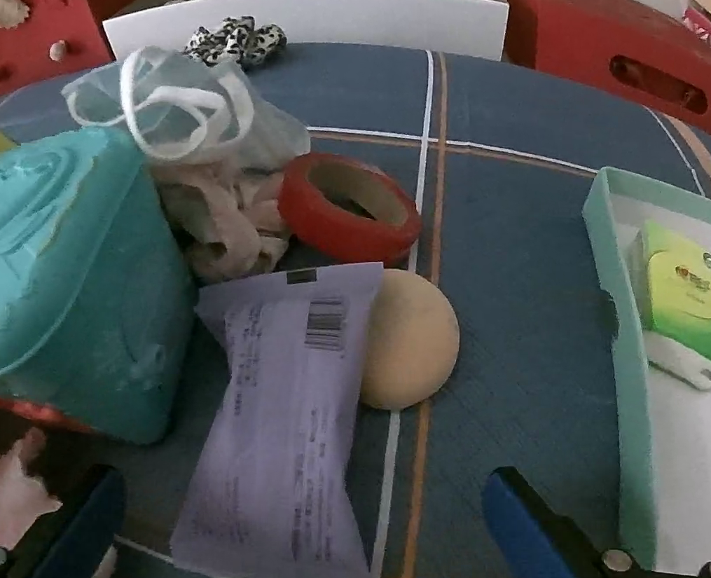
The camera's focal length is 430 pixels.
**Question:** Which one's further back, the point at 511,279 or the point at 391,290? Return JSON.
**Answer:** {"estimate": "point at 511,279"}

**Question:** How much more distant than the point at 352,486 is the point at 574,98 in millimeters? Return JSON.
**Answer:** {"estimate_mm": 157}

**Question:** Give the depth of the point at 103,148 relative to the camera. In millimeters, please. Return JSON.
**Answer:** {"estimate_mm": 95}

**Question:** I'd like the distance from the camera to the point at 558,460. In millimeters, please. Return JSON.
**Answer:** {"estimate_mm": 128}

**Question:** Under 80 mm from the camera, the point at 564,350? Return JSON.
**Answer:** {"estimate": false}

